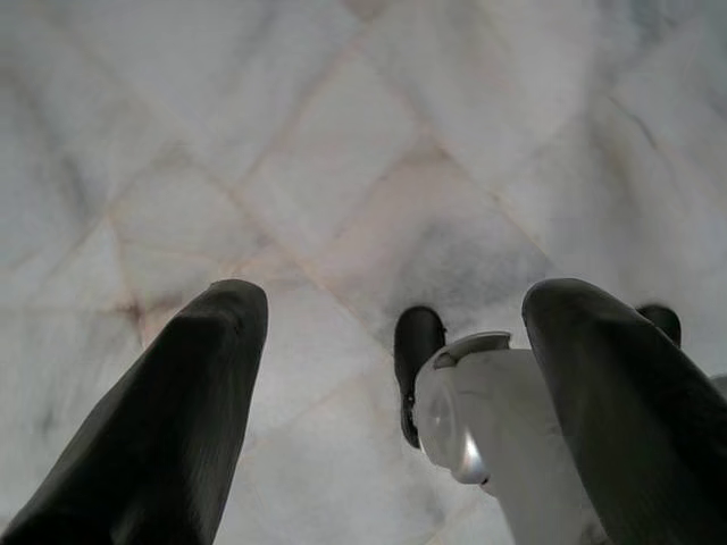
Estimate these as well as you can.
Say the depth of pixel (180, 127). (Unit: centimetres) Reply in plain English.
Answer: About 60.8 centimetres from the camera.
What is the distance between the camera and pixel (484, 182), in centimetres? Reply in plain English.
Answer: 60.7 centimetres or so.
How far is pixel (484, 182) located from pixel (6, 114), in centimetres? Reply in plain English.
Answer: 64.7 centimetres
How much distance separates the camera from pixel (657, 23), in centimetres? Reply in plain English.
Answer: Its depth is about 57.7 centimetres.
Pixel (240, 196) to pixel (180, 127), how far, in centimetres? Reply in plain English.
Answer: Roughly 12.0 centimetres.
